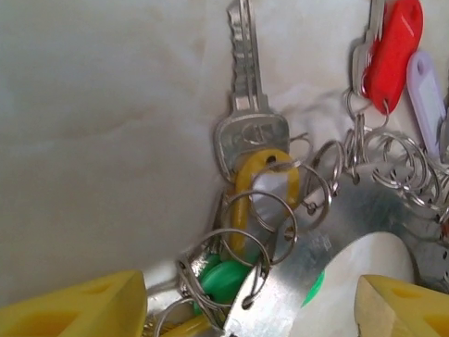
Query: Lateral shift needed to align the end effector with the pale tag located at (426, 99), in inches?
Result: It's 2.9 inches right.
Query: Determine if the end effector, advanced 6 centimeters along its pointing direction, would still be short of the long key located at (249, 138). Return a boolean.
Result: false
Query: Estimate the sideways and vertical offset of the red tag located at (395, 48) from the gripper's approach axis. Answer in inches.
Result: Go 2.1 inches right and 1.9 inches up.
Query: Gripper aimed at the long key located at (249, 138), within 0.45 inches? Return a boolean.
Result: false
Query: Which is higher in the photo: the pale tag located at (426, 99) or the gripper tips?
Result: The pale tag located at (426, 99) is higher in the photo.
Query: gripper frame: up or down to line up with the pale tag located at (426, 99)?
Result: You'd move up.
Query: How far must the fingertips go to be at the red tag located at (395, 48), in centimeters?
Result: I estimate 10.2 centimeters.
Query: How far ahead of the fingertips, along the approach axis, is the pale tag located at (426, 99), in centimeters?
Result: Approximately 7.9 centimeters.
